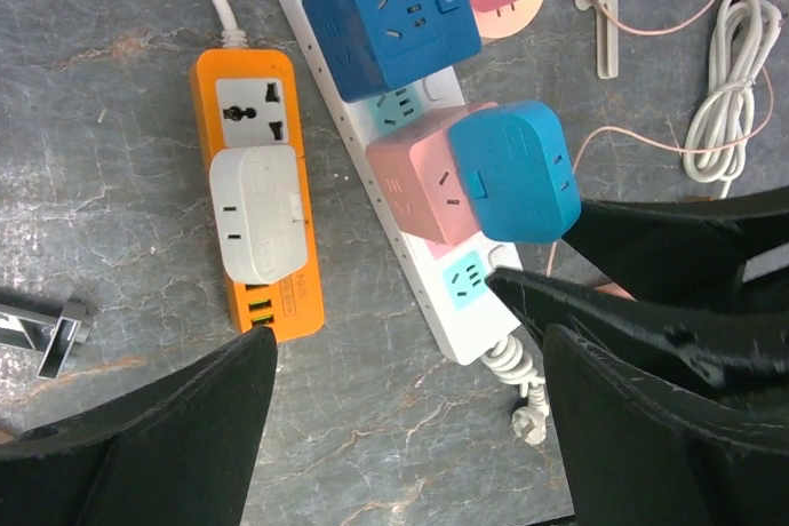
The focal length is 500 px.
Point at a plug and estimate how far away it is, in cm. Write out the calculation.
Location: (508, 143)
Edges: (498, 108), (534, 242)
Size in the image = sqrt((534 - 498)**2 + (242 - 108)**2) = 139 px
True size ~ 6.6 cm
Distance = focal length * true size / size in the image = 500 * 6.6 / 139 = 23.7 cm
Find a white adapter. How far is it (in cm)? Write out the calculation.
Location: (255, 188)
Edges: (250, 146), (269, 282)
Size in the image = sqrt((269 - 250)**2 + (282 - 146)**2) = 137 px
True size ~ 6.3 cm
Distance = focal length * true size / size in the image = 500 * 6.3 / 137 = 23.0 cm
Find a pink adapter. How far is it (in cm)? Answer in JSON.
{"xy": [411, 157], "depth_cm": 24.1}
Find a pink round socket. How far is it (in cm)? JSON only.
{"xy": [501, 22], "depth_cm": 32.0}
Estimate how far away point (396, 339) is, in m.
0.364
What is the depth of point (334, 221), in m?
0.322
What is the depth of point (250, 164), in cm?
22.1
